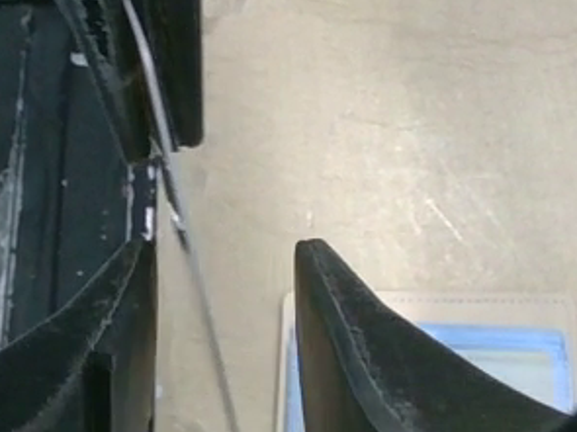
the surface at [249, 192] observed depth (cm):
34.6
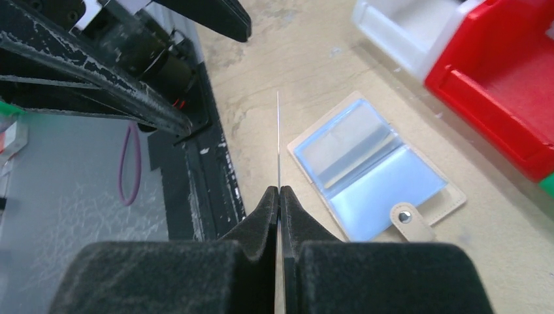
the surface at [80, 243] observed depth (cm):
43.0
